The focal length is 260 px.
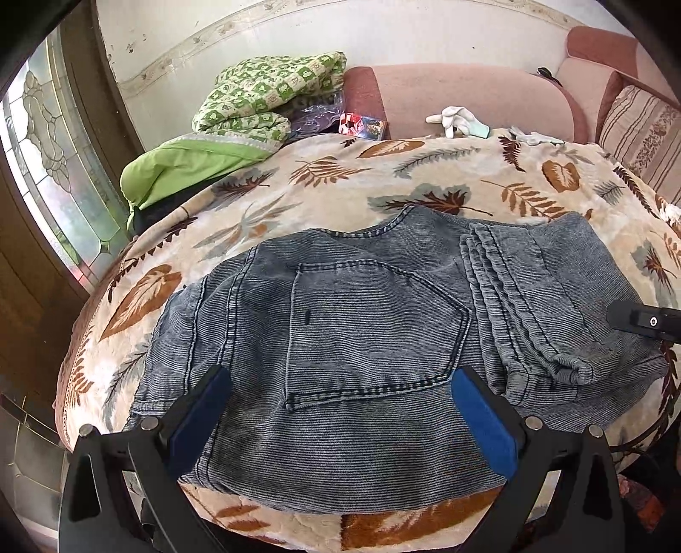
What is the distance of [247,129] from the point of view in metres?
0.500

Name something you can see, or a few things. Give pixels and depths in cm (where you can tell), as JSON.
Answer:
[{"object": "striped cushion", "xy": [639, 132]}, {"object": "lime cushion", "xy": [183, 170], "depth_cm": 45.6}, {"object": "leaf-patterned blanket", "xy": [298, 183], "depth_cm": 42.1}, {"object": "leg cuffs", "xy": [532, 323], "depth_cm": 14.5}, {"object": "green checked quilt", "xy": [264, 94], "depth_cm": 47.9}]

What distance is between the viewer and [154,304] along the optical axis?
280 millimetres

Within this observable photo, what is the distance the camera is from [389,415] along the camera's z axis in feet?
0.418

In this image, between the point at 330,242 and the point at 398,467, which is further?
the point at 330,242

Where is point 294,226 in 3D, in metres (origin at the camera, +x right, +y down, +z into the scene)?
(-0.058, -0.085, 0.323)

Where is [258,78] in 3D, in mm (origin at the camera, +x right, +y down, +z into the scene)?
(-211, -563, 488)

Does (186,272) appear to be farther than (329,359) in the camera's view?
Yes

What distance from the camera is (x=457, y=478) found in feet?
0.314

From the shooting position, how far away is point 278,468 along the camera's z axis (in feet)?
0.359

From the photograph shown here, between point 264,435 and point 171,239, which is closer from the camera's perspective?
point 264,435

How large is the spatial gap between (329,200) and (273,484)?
1.135 feet

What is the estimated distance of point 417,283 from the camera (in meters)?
0.199

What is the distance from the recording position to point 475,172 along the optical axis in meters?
0.359

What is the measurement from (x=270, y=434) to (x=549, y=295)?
0.720ft

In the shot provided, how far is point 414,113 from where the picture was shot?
0.528 m

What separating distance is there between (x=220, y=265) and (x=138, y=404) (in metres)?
0.138

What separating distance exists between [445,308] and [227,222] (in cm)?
36.3
